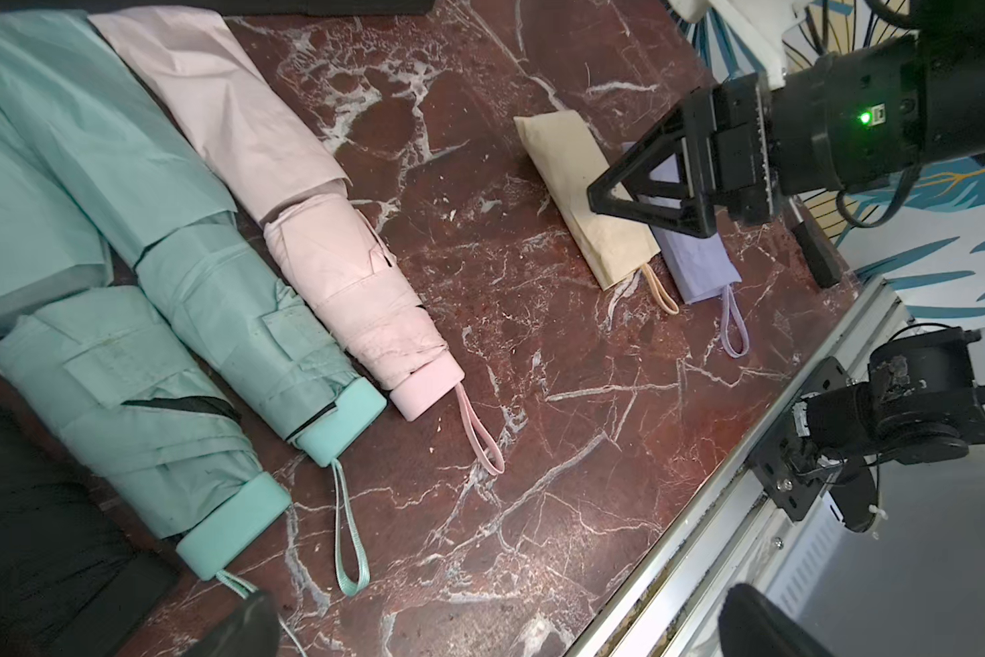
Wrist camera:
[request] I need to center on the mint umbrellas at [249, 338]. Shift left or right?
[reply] Confirmed: left.
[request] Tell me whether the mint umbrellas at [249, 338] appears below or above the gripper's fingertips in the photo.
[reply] In the photo, the mint umbrellas at [249, 338] is above the gripper's fingertips.
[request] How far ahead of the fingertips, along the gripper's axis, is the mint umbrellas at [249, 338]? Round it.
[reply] 7 inches or so.
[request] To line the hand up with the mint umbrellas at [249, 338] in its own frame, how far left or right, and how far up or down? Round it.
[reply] The gripper should go 6 inches to the left and 1 inch down.
